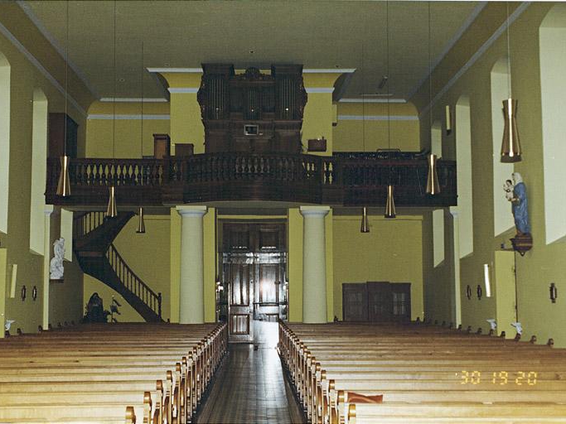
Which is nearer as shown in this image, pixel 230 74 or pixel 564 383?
pixel 564 383

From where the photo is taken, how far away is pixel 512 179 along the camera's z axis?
15116 mm

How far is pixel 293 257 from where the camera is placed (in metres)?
22.3

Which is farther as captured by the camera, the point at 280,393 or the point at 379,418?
the point at 280,393

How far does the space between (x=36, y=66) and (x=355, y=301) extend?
1241 centimetres

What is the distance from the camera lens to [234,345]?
23685 millimetres

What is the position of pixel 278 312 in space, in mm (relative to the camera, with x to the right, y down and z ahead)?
(-132, 3209, 25422)

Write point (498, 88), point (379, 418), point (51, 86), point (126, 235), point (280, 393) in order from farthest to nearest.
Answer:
point (126, 235), point (51, 86), point (498, 88), point (280, 393), point (379, 418)

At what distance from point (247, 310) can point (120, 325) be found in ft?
17.4

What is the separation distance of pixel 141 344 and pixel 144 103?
13605 millimetres

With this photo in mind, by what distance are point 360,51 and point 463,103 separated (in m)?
2.98

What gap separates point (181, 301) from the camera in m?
20.4

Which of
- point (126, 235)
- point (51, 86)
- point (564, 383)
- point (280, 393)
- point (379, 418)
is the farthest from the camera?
point (126, 235)

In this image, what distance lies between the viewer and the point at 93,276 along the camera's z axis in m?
24.2

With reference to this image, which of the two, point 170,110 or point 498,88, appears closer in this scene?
point 498,88

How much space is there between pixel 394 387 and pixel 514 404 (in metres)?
1.66

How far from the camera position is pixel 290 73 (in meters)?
21.0

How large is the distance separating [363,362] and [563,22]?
7.61 metres

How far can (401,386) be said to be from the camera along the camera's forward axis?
821 cm

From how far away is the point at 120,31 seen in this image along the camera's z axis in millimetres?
18463

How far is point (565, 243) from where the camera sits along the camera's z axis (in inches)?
528

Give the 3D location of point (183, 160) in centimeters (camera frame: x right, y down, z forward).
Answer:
(-246, -128, 1975)

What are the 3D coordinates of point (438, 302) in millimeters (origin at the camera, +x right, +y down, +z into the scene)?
(4501, 2622, 23054)
